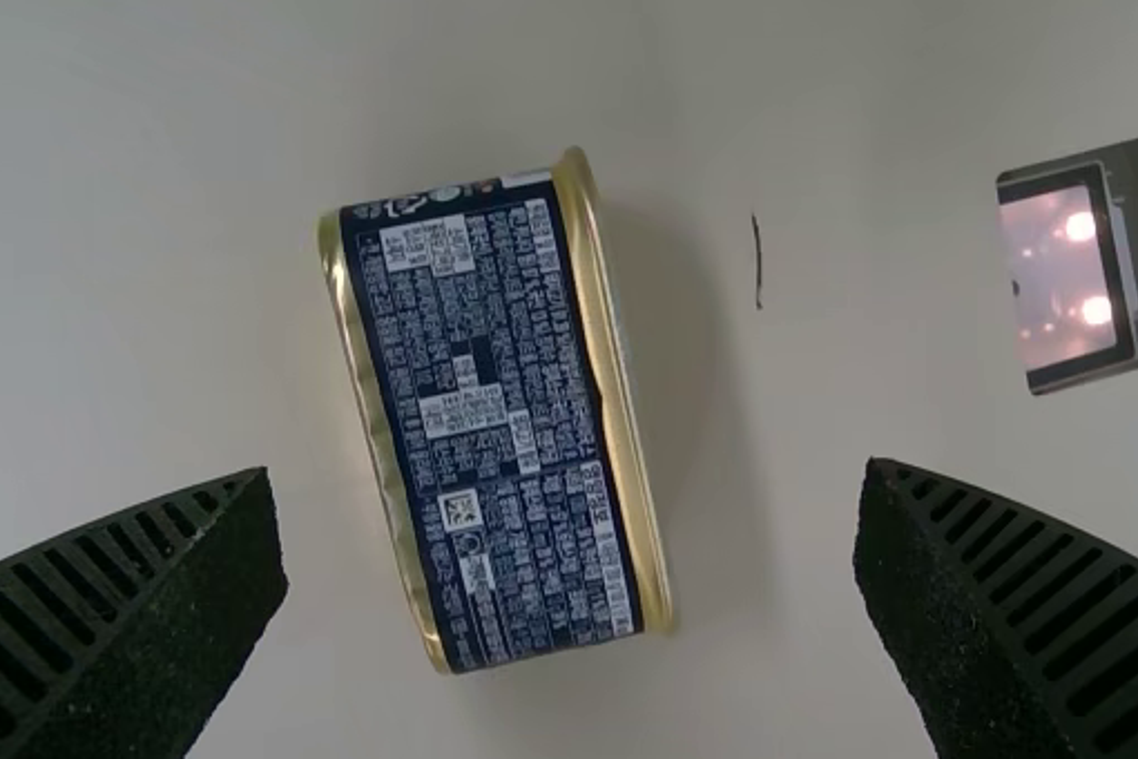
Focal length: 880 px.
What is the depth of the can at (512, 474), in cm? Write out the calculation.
True size ≈ 9.1 cm
Edges: (450, 186), (550, 650)
Apparent size = sqrt((550 - 450)^2 + (650 - 186)^2) = 475 px
Depth = focal length * true size / apparent size = 880 * 9.1 / 475 = 16.9 cm
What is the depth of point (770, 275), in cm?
22.3
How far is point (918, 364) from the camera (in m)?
0.235
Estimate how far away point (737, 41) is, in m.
0.213
